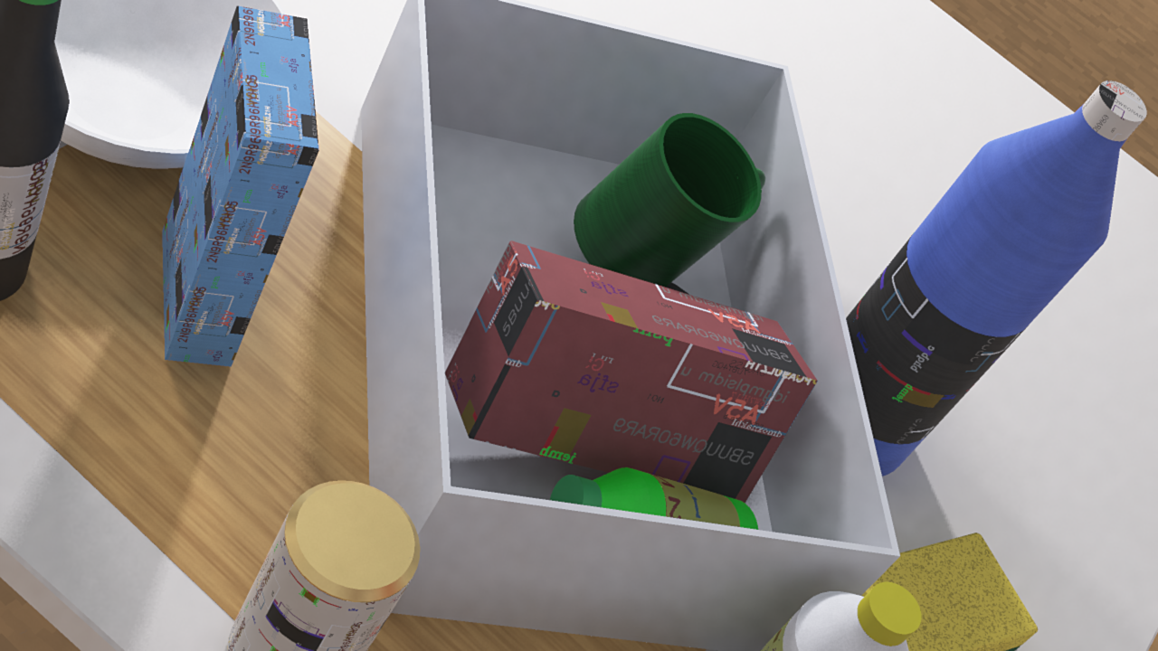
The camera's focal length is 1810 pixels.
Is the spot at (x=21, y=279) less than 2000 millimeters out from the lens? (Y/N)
Y.
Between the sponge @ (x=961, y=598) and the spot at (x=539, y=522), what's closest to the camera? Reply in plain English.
Checking the sponge @ (x=961, y=598) against the spot at (x=539, y=522), the one with less depth is the spot at (x=539, y=522).
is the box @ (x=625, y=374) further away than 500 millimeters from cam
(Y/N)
Y.
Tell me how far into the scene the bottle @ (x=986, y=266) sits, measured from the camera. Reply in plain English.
Looking through the camera, the bottle @ (x=986, y=266) is about 1030 millimeters away.
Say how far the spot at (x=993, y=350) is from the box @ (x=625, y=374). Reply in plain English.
The box @ (x=625, y=374) lies at a distance from the spot at (x=993, y=350) of about 233 millimeters.
